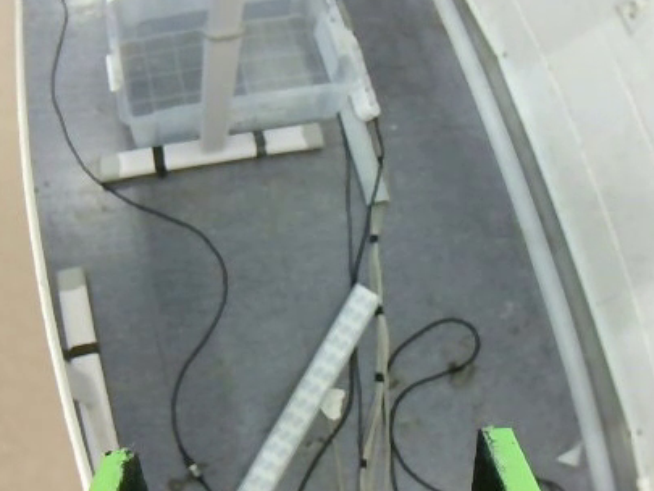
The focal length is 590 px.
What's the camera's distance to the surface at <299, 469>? I'd say 111.8 centimetres.
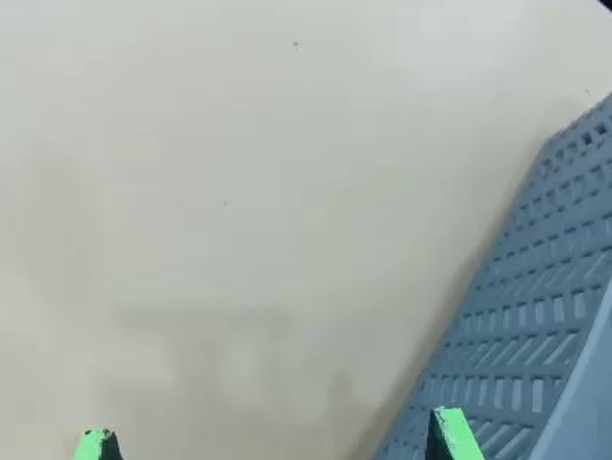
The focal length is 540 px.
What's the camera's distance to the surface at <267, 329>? I'd say 24.9 centimetres.
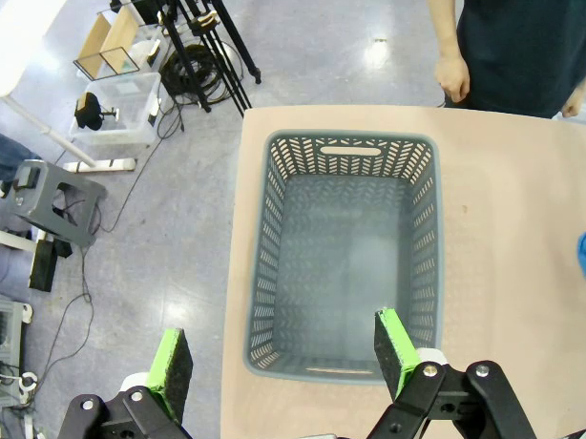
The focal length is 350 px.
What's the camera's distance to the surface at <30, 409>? I'd say 134.0 centimetres.
